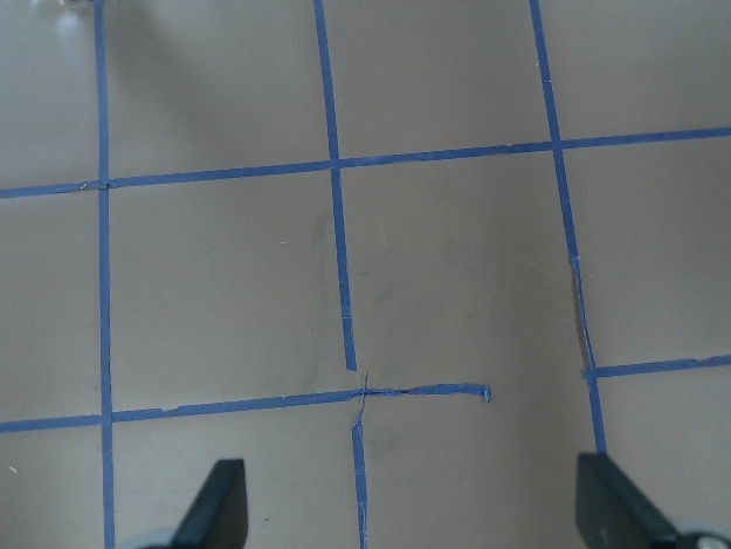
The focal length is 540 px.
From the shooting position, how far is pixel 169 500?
1.717 ft

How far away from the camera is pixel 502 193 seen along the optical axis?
0.566 m

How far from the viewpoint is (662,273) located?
1.821 feet

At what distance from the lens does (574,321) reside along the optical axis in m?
0.548

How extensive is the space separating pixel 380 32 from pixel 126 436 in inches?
19.43

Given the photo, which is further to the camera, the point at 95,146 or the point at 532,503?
the point at 95,146

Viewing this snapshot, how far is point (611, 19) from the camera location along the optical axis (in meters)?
0.593

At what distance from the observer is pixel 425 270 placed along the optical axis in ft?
1.820

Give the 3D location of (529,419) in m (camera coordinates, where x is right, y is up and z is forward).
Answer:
(0.161, -0.143, 0.535)

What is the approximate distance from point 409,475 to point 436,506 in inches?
1.50

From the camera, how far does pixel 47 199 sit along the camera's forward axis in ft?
1.846

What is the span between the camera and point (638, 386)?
1.770ft

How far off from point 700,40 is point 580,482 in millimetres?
626

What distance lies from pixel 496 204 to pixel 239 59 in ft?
1.037

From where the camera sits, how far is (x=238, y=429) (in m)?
0.533

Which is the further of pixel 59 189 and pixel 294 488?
pixel 59 189

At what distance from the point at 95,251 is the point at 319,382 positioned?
0.266 m

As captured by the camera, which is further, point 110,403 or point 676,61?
point 676,61

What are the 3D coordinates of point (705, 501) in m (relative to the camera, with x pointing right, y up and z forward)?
(0.331, -0.221, 0.524)

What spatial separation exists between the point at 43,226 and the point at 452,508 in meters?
0.499

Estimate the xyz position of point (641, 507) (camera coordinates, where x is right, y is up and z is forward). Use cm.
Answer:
(5.9, -5.0, 11.6)
